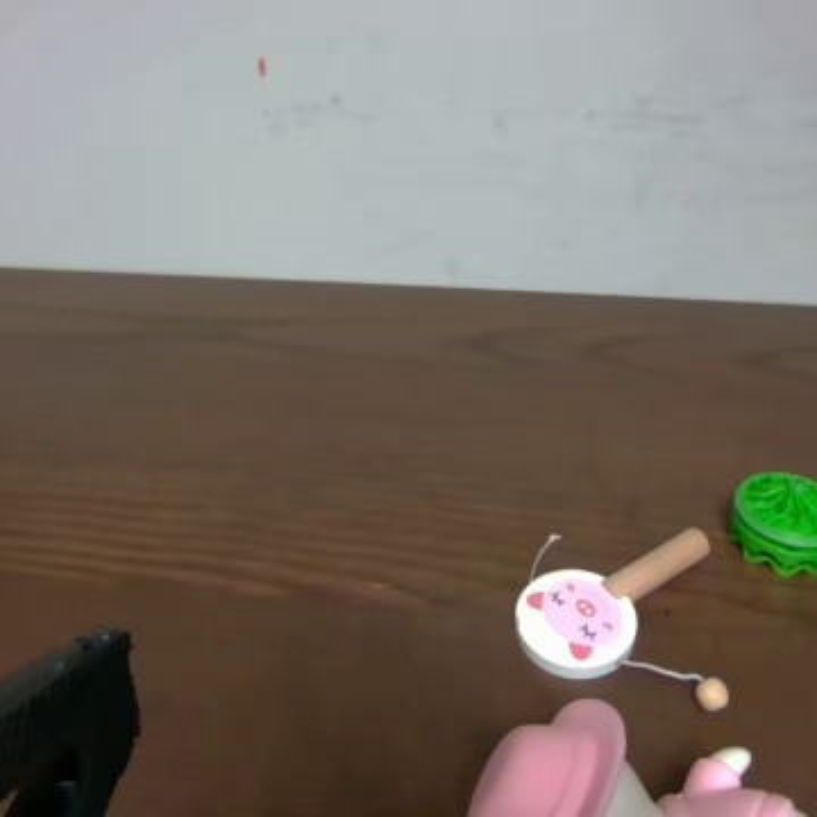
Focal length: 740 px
| left/right shift for the wooden handle | right 9 centimetres |
| the wooden handle approach depth from the fingertips | 20 centimetres |
| L/R offset from the fingertips to the pink toy near 554,775 | right 2 centimetres |
| gripper advance needed to reach the pink toy near 554,775 | 7 centimetres |
